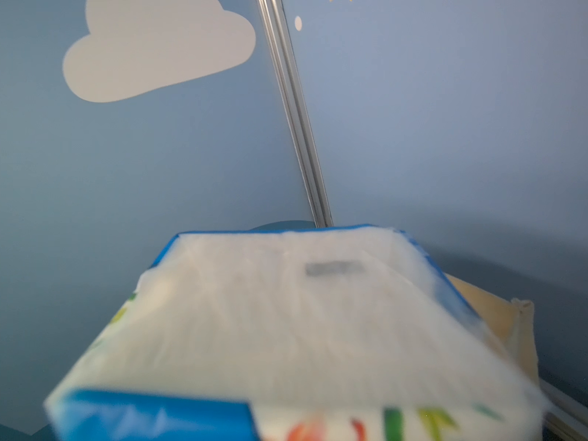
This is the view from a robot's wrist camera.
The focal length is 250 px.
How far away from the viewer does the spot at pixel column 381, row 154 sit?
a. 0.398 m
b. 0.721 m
a. 0.398 m
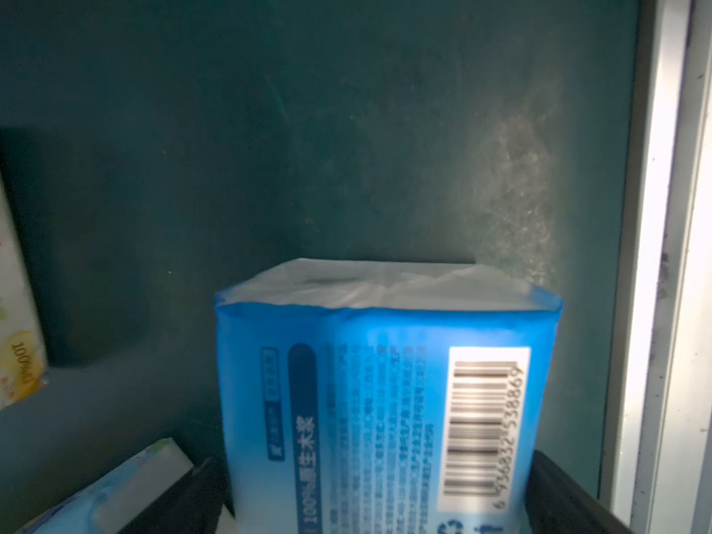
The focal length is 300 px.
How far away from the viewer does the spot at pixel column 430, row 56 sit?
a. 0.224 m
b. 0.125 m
b. 0.125 m
